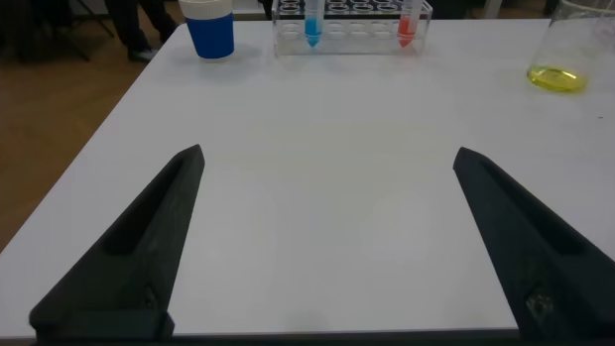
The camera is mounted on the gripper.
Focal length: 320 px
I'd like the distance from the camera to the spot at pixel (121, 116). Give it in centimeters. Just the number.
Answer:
39.0
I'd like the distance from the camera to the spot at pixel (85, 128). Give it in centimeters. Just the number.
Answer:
156.0
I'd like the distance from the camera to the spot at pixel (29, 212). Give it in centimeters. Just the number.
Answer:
117.9
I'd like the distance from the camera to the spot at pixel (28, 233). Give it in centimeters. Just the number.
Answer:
26.7
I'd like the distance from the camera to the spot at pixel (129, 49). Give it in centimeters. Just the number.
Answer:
205.8
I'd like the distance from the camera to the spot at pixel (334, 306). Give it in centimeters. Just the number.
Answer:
22.6
